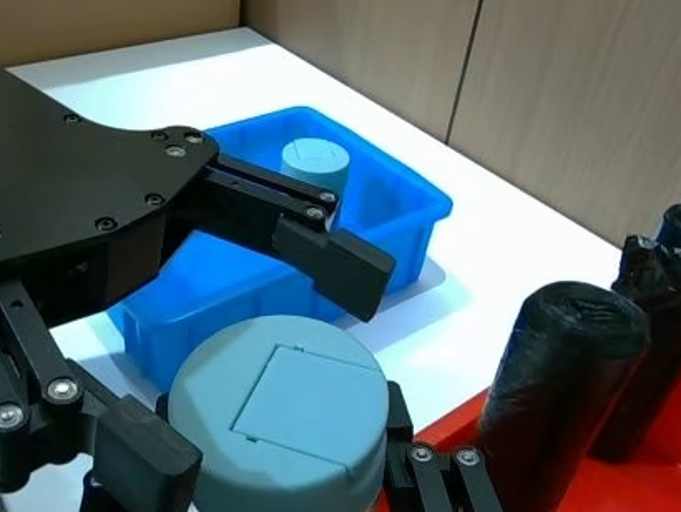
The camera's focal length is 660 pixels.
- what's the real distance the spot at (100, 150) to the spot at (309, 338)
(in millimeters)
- roughly 75 mm
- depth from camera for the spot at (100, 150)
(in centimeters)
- roughly 16.5 cm
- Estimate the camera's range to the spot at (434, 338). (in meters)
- roughly 0.465 m
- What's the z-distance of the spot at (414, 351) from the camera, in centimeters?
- roughly 45.2 cm
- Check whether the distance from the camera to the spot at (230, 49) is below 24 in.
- no
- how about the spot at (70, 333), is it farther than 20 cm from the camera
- yes
